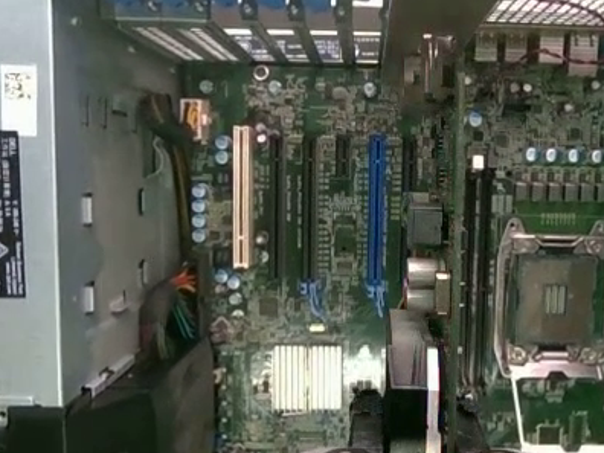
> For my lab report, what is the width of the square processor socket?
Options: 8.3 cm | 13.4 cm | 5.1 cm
5.1 cm
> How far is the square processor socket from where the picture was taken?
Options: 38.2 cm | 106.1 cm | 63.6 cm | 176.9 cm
38.2 cm
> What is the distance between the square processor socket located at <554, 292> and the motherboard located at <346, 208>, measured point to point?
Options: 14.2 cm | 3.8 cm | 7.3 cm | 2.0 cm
14.2 cm
